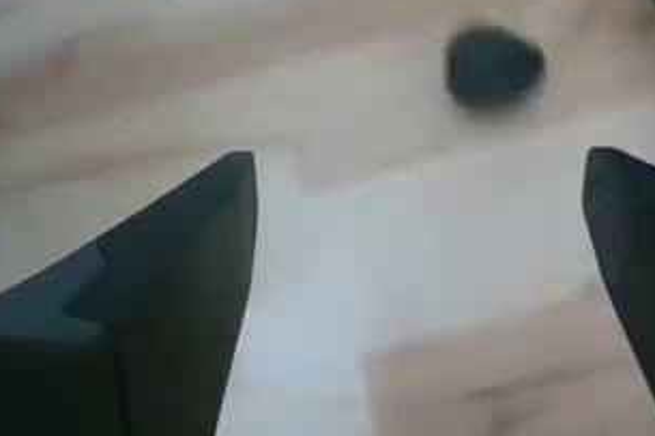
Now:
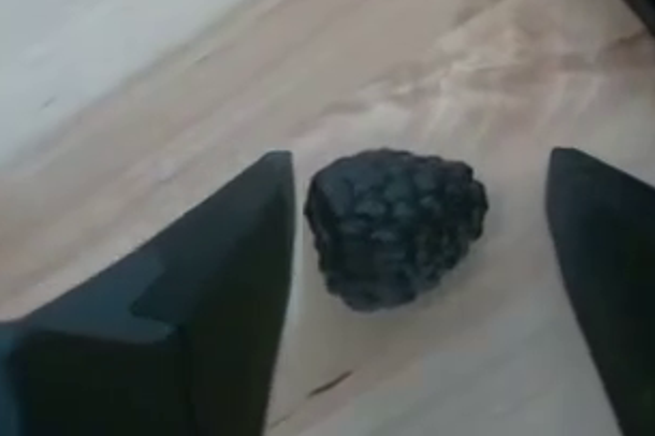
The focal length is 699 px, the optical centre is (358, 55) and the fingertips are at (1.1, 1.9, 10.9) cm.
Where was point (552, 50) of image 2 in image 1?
[602, 12]
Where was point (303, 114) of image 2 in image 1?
[448, 12]
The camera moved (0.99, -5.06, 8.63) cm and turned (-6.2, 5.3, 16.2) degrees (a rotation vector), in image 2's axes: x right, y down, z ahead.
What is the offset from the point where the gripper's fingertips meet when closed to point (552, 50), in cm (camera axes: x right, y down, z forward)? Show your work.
Same point in image 1: (602, 12)
Lens distortion: small
Corrected for the turn = (602, 12) rotated by (6.2, -5.3, -16.2) degrees = (504, -119)
Parallax in y = -119 - 50 = -169 px
Pixels from centre = -119 - 55 = -174 px
Depth = (focal length * move down - pixels from centre * move ahead) / parallax = (699 * (-5.06) - (-174) * 8.63) / (-169) = (-3536.94 - (-1501.62)) / (-169) = -2035.32 / (-169) = 12.0 cm
Right of the camera = (x - centre x) * depth / focal length = (552 - 358) * 12.0 / 699 = 3.3 cm
Down from the camera = (y - centre y) * depth / focal length = (50 - 55) * 12.0 / 699 = -0.1 cm
Offset = (right, down, depth) - fingertips = (3.3, -0.1, 12.0) - (1.1, 1.9, 10.9) = (2.2, -2.0, 1.1) cm
Is that point where the fingertips would close? no
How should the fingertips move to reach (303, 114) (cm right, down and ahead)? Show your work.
Same point in image 1: (448, 12)
Lens distortion: small
Corrected for the turn = (448, 12) rotated by (6.2, -5.3, -16.2) degrees = (358, -78)
Parallax in y = -78 - 114 = -192 px
Pixels from centre = -78 - 55 = -133 px
Depth = (focal length * move down - pixels from centre * move ahead) / parallax = (699 * (-5.06) - (-133) * 8.63) / (-192) = (-3536.94 - (-1147.79)) / (-192) = -2389.15 / (-192) = 12.4 cm
Right of the camera = (x - centre x) * depth / focal length = (303 - 358) * 12.4 / 699 = -1.0 cm
Down from the camera = (y - centre y) * depth / focal length = (114 - 55) * 12.4 / 699 = 1.0 cm
Offset = (right, down, depth) - fingertips = (-1.0, 1.0, 12.4) - (1.1, 1.9, 10.9) = (-2.1, -0.9, 1.5) cm
Is that point where the fingertips would close? no
